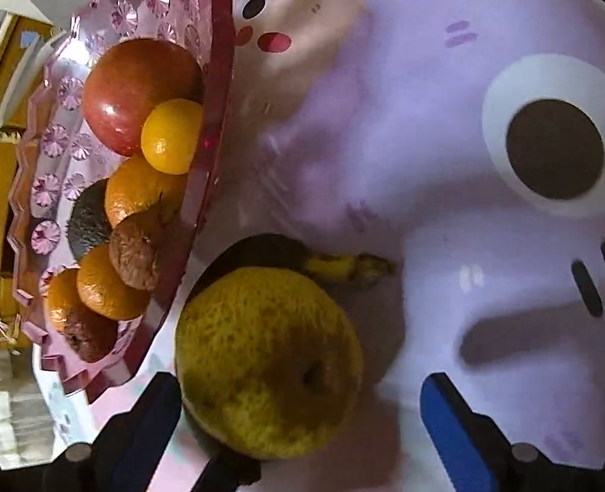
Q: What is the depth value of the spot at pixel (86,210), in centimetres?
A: 17.5cm
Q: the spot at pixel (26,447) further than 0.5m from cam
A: yes
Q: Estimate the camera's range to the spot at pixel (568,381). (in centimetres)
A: 10.2cm
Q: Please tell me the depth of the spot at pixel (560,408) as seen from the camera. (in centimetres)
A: 10.2cm
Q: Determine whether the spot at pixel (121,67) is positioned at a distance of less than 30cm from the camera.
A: yes
